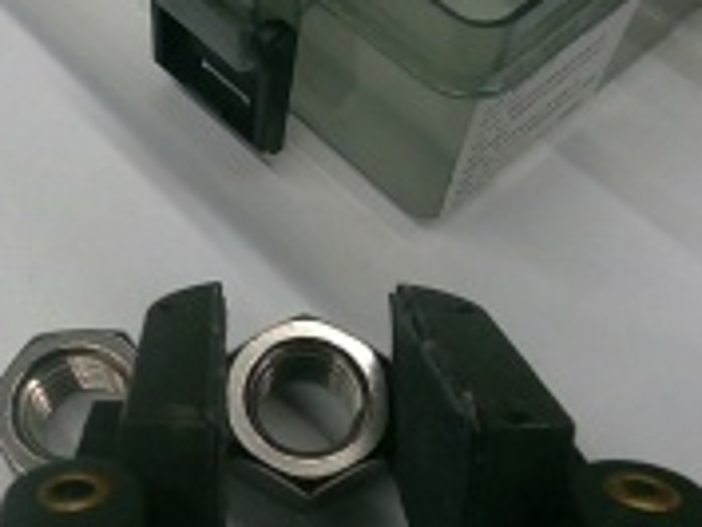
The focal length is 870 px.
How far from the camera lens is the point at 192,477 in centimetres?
6.6

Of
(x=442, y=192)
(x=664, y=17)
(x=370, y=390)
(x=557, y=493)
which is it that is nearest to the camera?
(x=557, y=493)

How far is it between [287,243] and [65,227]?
34 mm

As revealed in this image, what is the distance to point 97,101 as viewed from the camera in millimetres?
141

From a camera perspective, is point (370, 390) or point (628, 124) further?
point (628, 124)

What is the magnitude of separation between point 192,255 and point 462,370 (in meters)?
0.061

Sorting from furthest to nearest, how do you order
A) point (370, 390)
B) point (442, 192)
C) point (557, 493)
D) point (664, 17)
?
point (664, 17) → point (442, 192) → point (370, 390) → point (557, 493)

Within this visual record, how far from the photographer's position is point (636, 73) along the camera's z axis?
0.151m

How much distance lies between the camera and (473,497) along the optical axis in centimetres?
7.0

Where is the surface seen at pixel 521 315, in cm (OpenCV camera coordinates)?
(2.4, 0.7, 12.7)

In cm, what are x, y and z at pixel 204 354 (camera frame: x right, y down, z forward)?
(-1.4, 0.8, 7.9)

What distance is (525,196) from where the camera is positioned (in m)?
0.137

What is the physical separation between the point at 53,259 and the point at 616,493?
88 millimetres

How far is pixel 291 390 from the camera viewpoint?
0.338ft

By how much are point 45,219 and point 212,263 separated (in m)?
0.027

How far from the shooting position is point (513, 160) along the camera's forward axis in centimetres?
13.8

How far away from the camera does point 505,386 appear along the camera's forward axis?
7.6 centimetres

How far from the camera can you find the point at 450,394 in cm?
7.5

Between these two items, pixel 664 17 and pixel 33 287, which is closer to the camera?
pixel 33 287

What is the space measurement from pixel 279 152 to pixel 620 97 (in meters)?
0.058

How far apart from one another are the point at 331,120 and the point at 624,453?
6.1 cm

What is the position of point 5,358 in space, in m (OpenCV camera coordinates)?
(-0.049, 0.013, 0.117)
